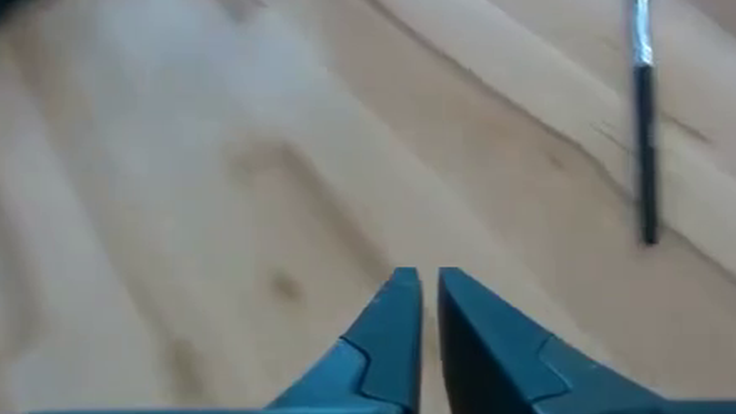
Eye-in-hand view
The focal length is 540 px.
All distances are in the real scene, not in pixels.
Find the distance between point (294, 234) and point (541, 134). 13.3 centimetres
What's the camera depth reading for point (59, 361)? 31.1 centimetres
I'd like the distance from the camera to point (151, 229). 32.1 centimetres
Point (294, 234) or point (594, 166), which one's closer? point (594, 166)
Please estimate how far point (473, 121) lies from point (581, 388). 22.1 centimetres
